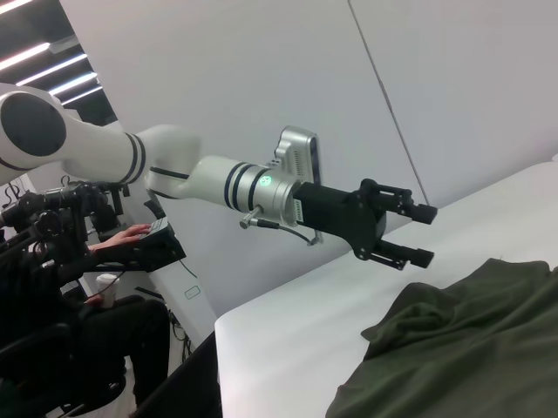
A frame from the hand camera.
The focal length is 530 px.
Q1. If I drew a straight line from point x=503, y=145 to point x=506, y=216, how long would it be?
(a) 14.3 inches (b) 9.3 inches (c) 6.1 inches
A1. (b) 9.3 inches

Q2. Quick one: depth of point x=239, y=381?
(a) 23.2 inches (b) 43.5 inches
A2. (a) 23.2 inches

Q3. I'd like the distance from the camera to point x=497, y=134.
(a) 35.4 inches (b) 21.0 inches
A3. (a) 35.4 inches

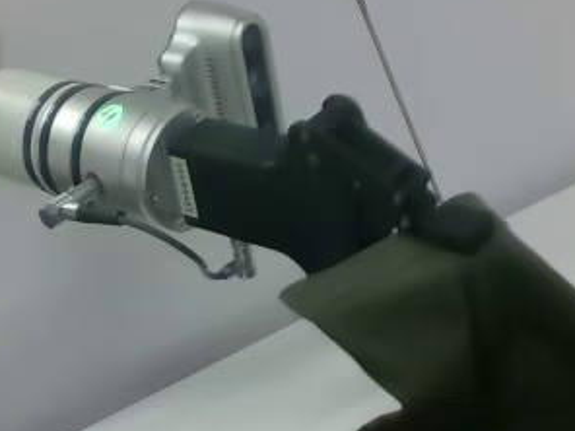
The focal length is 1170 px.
Q4. If I drew a straight line from point x=78, y=391 to point x=346, y=132, how long would it be?
(a) 59.8 inches (b) 32.9 inches (c) 10.0 inches (d) 18.1 inches
A4. (d) 18.1 inches

Q5. Quick one: depth of point x=78, y=391?
(a) 16.5 inches (b) 33.9 inches
A5. (b) 33.9 inches

Q6. I'd like the distance from the camera to point x=39, y=426.
(a) 22.6 inches (b) 33.7 inches (c) 50.1 inches
A6. (b) 33.7 inches

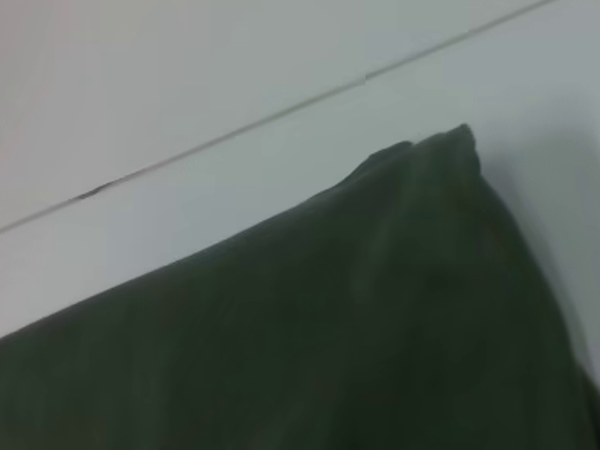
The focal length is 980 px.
Q7. If I drew a straight line from point x=356, y=68 to point x=516, y=190, how long would it be?
(a) 3.3 inches (b) 1.8 inches
A7. (a) 3.3 inches

Q8. Quick one: depth of point x=118, y=405?
(a) 8.3 inches (b) 11.8 inches
A8. (b) 11.8 inches

Q9. I'd like the distance from the camera to point x=92, y=390.
(a) 12.2 inches (b) 4.2 inches (c) 7.2 inches
A9. (a) 12.2 inches

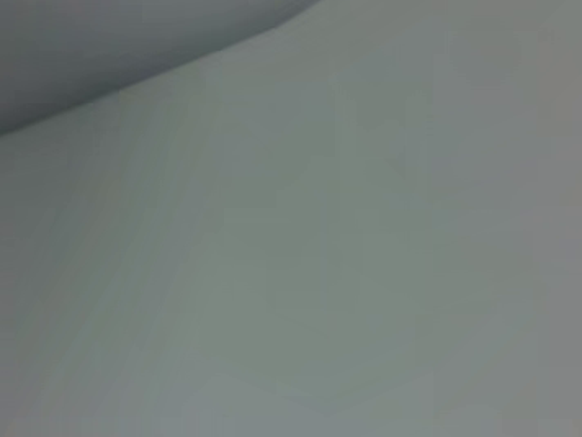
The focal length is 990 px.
Q10. If I drew a straight line from point x=429, y=285 to point x=489, y=102, how long would it be?
(a) 13.1 inches (b) 1.5 inches (c) 3.1 inches (d) 6.4 inches
A10. (d) 6.4 inches

Q11. Quick one: depth of point x=226, y=378?
(a) 38.4 inches (b) 19.1 inches
A11. (b) 19.1 inches

Q12. I'd like the distance from the camera to point x=180, y=126.
(a) 29.6 inches (b) 9.2 inches (c) 16.5 inches (d) 53.1 inches
A12. (a) 29.6 inches

